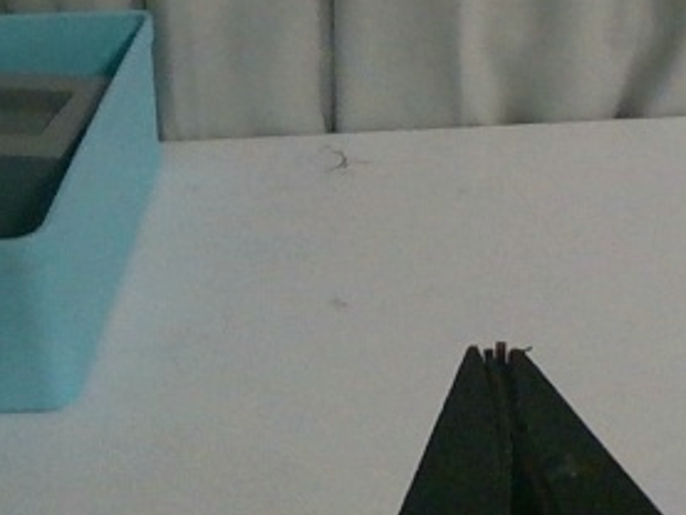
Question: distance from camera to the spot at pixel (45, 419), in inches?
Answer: 18 in

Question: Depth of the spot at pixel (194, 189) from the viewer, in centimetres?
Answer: 61 cm

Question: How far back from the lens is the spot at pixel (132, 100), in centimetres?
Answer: 54 cm

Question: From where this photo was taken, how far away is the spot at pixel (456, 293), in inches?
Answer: 21 in

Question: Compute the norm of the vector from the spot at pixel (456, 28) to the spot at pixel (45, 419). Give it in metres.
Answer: 0.33 m

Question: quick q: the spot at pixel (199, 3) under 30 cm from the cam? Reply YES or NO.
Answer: NO

